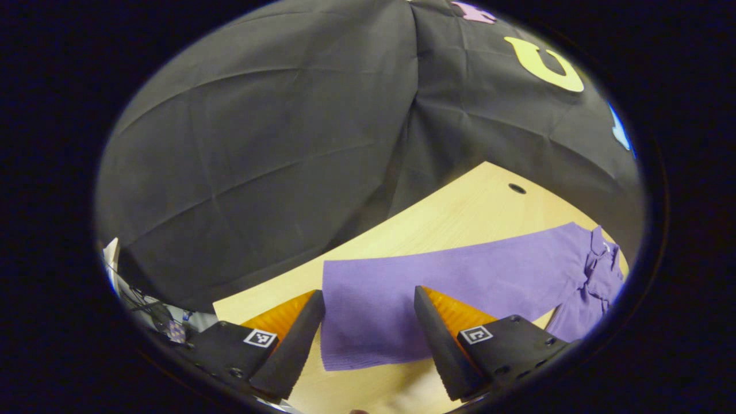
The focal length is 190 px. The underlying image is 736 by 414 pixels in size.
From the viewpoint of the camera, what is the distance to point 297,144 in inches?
19.96

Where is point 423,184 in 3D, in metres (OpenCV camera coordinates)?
(0.281, -0.153, 0.900)

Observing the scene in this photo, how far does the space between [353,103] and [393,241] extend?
1.843ft

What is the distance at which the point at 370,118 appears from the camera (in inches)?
24.18

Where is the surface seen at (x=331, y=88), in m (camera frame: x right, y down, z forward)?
(-0.117, -0.441, 0.454)

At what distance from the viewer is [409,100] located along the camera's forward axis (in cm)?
68.5

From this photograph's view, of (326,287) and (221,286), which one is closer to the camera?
(326,287)

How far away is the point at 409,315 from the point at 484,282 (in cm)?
9.8

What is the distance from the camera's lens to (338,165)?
2.105 ft

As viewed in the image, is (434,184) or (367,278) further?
(434,184)

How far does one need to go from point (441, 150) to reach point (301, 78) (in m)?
0.646

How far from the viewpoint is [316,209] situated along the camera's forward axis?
67.3 cm

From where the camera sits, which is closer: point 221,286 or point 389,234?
point 389,234

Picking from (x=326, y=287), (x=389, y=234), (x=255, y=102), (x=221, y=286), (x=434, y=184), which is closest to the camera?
(x=326, y=287)

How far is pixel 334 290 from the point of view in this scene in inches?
6.56

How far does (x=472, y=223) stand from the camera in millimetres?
266

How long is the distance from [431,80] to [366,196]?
2.230ft

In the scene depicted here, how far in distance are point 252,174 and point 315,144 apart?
0.744ft

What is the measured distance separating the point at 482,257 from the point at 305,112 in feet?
1.937

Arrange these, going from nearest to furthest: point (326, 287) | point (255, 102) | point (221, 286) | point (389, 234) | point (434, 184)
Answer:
1. point (326, 287)
2. point (389, 234)
3. point (255, 102)
4. point (221, 286)
5. point (434, 184)

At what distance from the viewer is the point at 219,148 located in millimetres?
356

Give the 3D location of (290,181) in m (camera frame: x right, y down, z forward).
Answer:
(-0.254, -0.110, 0.553)

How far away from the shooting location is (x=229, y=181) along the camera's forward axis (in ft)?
1.390
